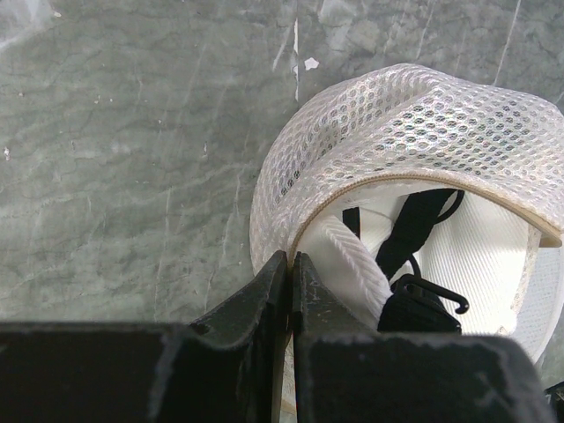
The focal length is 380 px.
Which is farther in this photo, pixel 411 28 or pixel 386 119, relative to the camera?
pixel 411 28

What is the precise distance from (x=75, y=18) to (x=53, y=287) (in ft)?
0.358

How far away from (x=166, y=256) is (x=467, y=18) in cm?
24.6

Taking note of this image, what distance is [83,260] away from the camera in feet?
0.539

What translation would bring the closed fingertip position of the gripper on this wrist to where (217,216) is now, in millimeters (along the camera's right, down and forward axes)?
(-35, -16, 38)

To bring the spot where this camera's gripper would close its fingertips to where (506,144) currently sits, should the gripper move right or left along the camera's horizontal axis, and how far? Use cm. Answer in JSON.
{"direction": "right", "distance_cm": 8.7}

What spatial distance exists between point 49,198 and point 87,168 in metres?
0.018

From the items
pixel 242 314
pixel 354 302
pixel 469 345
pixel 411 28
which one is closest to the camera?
pixel 469 345

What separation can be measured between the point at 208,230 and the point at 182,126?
50 mm

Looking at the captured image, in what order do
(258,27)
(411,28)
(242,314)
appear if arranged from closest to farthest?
(242,314), (258,27), (411,28)

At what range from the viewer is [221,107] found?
0.184 m

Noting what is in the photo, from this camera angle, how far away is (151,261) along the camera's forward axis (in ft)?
0.578

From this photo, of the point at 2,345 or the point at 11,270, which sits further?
the point at 11,270

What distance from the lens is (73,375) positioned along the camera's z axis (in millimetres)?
33

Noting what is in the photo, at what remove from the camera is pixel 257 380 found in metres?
0.064

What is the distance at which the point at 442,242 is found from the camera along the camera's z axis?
200 mm

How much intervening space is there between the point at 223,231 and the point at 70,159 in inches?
2.80

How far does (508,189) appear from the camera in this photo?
0.142m

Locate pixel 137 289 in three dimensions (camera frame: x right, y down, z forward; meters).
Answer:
(-0.064, 0.035, 0.175)

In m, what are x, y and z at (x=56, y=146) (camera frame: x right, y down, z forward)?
(-0.090, -0.026, 0.157)

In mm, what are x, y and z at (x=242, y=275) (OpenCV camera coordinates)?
(-20, 32, 195)

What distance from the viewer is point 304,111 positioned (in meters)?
0.185

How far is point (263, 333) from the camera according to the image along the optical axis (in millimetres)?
75

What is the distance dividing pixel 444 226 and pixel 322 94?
0.095 meters

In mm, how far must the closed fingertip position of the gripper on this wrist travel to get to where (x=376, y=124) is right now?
63

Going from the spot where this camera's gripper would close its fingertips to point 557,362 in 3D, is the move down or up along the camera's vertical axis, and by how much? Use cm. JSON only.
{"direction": "down", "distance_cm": 12.2}
